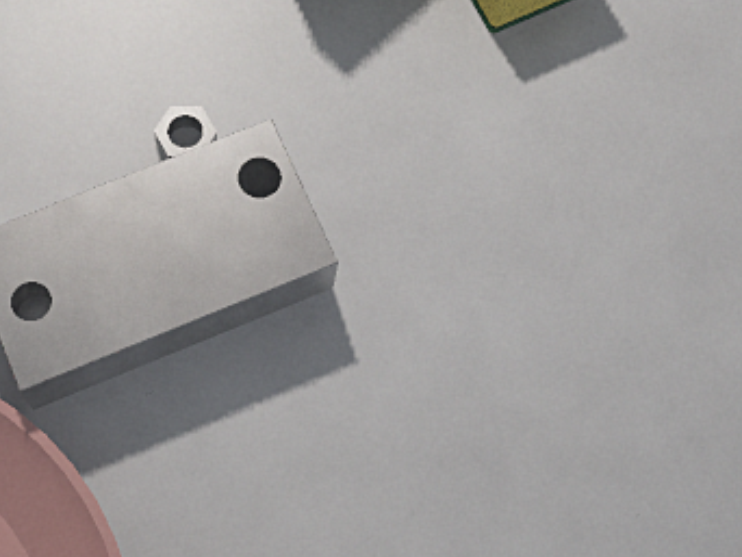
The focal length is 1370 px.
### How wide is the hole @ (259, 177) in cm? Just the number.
2.0

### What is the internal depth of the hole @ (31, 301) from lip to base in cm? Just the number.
2.0

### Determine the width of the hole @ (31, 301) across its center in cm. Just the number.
1.8

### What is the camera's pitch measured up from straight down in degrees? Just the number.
18

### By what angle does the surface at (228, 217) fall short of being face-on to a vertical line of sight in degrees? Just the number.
0

